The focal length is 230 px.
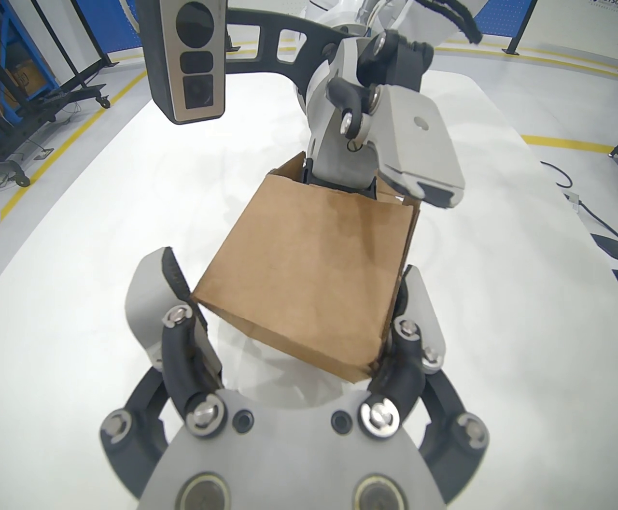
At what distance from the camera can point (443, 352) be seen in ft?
0.27

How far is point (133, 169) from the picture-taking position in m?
0.28

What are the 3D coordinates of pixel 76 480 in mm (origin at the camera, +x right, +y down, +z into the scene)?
(-129, 131, 117)

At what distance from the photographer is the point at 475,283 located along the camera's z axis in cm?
18.7

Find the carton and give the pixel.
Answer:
[309, 271]

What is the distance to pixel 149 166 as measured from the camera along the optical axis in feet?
0.93

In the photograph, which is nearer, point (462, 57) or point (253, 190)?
point (253, 190)

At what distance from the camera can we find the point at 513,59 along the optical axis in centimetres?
201.9

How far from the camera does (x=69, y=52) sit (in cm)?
210.4

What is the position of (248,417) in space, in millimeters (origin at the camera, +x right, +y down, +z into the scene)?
(-12, 42, 61)

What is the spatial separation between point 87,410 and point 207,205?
7.57 inches

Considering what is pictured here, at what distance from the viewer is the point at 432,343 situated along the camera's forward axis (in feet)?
0.27

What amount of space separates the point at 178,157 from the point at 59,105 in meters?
2.46

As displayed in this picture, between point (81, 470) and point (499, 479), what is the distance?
245mm

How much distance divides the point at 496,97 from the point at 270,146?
7.503ft

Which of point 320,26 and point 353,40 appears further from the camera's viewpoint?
point 320,26

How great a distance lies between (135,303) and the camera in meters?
0.08

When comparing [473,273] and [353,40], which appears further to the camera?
[473,273]
